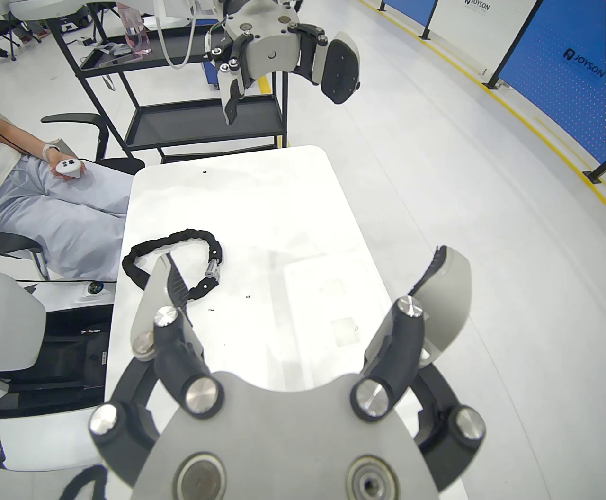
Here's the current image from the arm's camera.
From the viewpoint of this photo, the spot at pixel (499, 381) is 93 centimeters away.
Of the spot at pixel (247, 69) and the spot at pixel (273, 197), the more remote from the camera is the spot at pixel (273, 197).
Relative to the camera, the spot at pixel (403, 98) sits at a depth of 198 centimeters.
